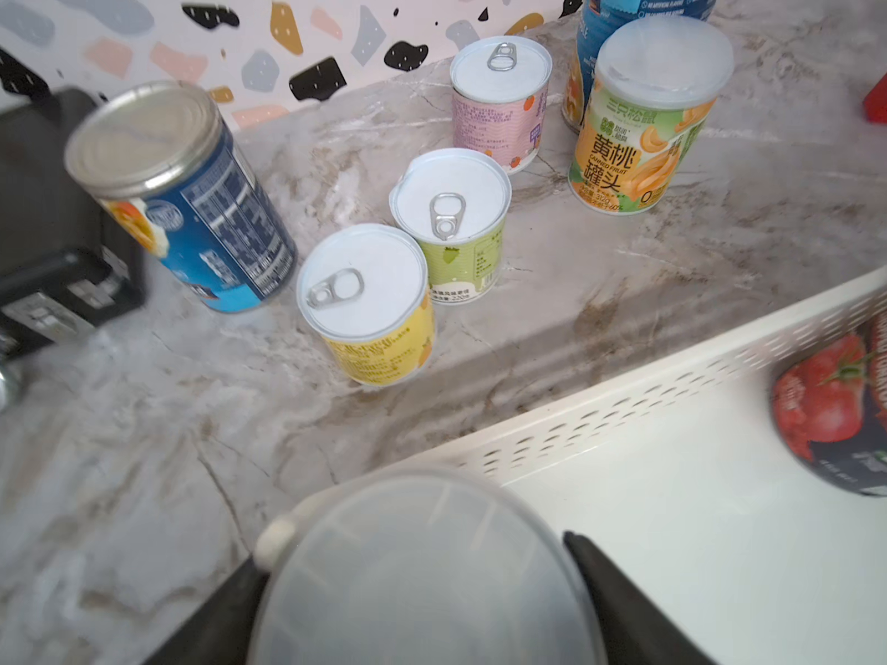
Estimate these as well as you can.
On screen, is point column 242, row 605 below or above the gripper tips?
Below.
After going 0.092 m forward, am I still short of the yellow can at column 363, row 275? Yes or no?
Yes.
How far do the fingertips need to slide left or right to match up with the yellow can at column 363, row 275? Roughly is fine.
Left by 3 cm.
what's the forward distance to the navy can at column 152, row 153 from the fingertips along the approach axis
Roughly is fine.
16 cm.
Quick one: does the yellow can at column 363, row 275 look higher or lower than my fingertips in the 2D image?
Higher.
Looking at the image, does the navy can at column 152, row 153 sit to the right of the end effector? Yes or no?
No.
